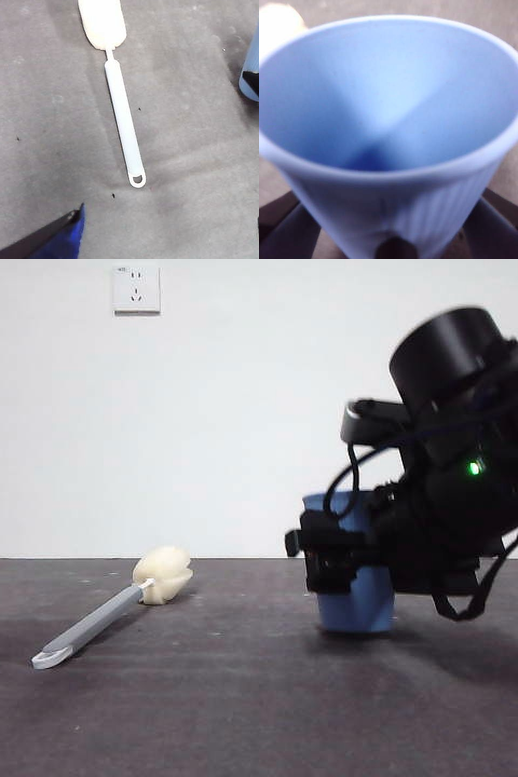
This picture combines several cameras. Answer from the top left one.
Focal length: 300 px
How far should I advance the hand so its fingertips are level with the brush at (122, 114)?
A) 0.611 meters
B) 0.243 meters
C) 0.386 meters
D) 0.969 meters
B
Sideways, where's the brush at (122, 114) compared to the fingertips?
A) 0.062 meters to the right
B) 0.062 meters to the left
B
